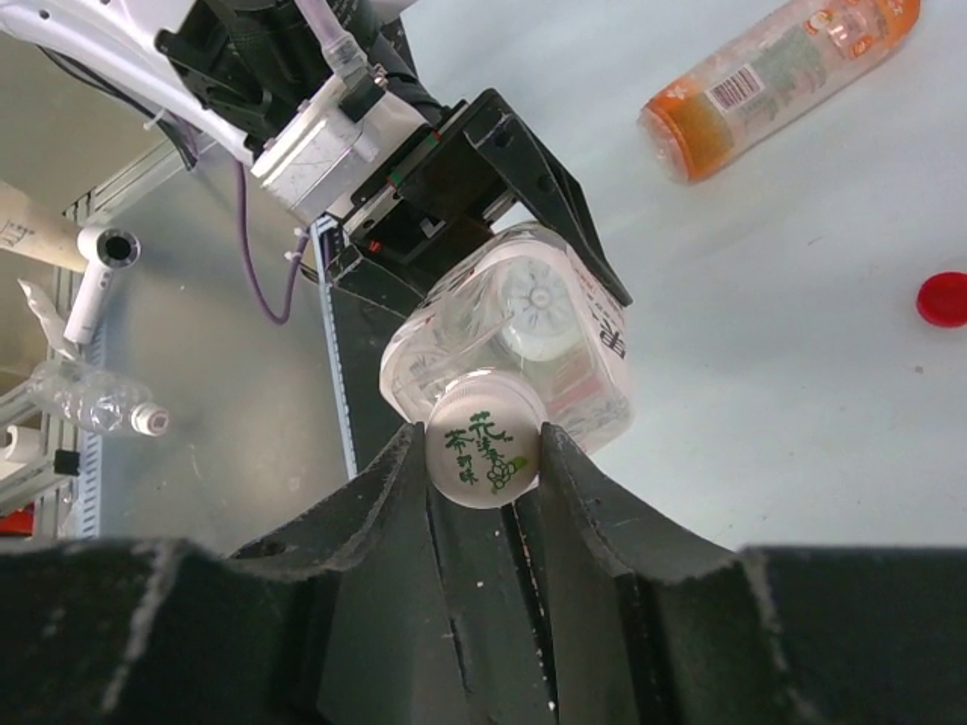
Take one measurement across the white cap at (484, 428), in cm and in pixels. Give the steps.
True size ~ 3.5 cm
Opposite edges: (471, 508), (495, 369)
Size in pixels = sqrt((495 - 471)**2 + (508 - 369)**2) = 141 px
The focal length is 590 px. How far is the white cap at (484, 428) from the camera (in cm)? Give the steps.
Distance = focal length * true size / size in pixels = 590 * 3.5 / 141 = 14.6 cm
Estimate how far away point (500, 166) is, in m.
0.257
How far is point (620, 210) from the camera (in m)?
0.467
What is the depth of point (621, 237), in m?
0.460
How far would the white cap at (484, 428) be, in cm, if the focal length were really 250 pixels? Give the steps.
Distance = focal length * true size / size in pixels = 250 * 3.5 / 141 = 6.2 cm
